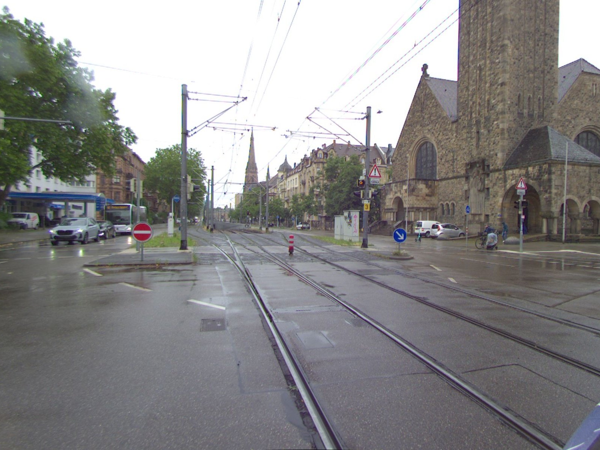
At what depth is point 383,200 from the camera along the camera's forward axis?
60264 mm

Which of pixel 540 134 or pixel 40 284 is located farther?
pixel 540 134

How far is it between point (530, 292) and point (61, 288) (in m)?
10.3

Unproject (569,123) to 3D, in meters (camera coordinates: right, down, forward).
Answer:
(29.79, -10.77, 40.19)

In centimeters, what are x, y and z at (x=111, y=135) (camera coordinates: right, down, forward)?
(-2061, -948, 4139)

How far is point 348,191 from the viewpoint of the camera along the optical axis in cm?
5862

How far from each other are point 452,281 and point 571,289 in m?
2.58

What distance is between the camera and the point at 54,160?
3788cm

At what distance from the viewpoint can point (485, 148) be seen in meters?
38.3

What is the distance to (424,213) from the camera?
45995mm

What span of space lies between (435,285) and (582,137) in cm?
4552

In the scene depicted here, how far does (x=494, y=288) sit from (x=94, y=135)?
4071 centimetres

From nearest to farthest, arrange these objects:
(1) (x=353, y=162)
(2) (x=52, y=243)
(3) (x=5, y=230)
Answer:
1. (2) (x=52, y=243)
2. (3) (x=5, y=230)
3. (1) (x=353, y=162)

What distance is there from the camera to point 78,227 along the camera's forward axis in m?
23.8

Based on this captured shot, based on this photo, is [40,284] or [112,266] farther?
[112,266]

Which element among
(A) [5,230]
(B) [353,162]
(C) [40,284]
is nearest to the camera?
(C) [40,284]

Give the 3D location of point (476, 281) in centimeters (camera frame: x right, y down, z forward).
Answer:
(445, 137, 926)

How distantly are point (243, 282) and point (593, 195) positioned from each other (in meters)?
35.8

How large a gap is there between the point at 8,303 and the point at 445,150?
46136 millimetres

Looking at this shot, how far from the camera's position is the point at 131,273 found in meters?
10.4

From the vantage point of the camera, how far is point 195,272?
34.8 feet

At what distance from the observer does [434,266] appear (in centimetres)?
1245

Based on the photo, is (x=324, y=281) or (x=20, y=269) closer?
(x=324, y=281)
